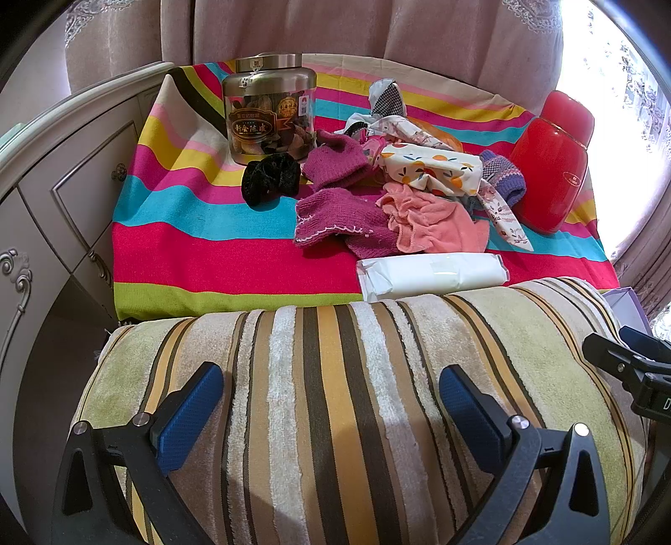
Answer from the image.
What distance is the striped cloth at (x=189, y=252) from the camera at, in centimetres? ~22.6 cm
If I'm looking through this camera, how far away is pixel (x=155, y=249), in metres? ~0.206 m
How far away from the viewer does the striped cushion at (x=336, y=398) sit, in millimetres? ~103 mm
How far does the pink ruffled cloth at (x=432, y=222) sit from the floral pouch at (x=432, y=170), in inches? ~2.2 in
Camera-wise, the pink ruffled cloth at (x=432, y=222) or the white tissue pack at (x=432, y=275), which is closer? the white tissue pack
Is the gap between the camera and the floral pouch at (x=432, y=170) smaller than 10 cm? nope
